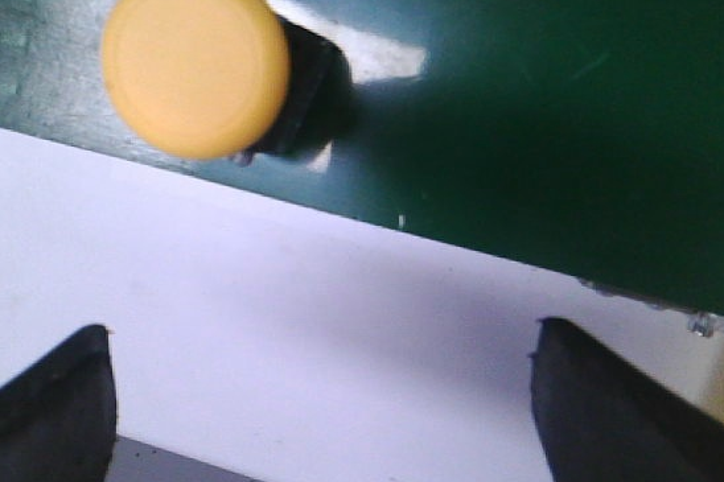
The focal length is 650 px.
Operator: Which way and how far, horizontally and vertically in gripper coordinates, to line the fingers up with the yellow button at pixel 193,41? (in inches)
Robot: left 1.0; up 2.2
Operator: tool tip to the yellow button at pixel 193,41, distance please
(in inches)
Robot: 2.5
